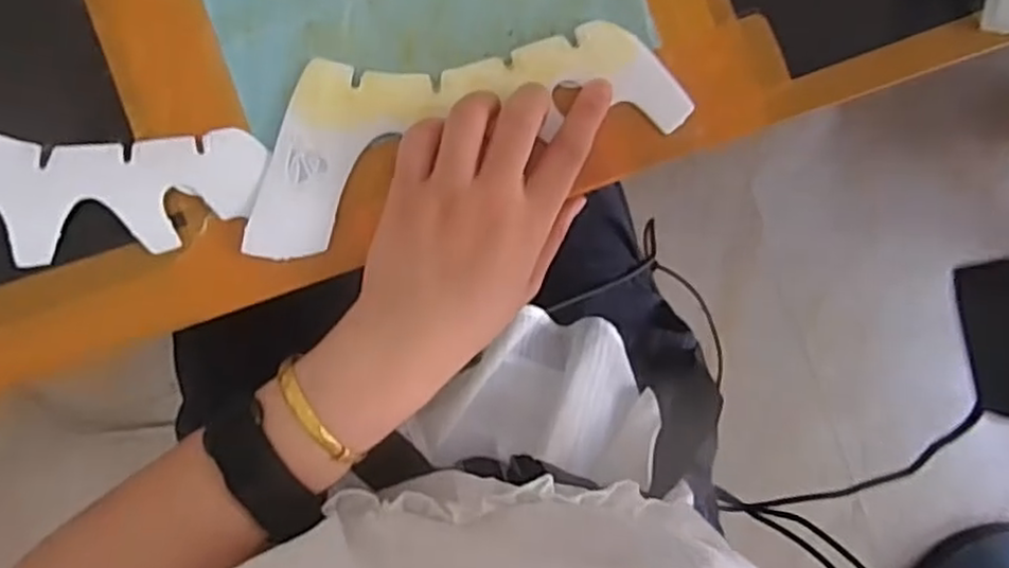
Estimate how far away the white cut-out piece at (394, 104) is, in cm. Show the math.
Endpoints: (241, 240), (685, 89)
Physical size ≈ 22.6 cm
Apparent size = √((685 - 241)² + (240 - 89)²) = 469 px
Focal length ≈ 740 px
Depth = focal length × physical size / apparent size = 740 × 22.6 / 469 = 35.7 cm
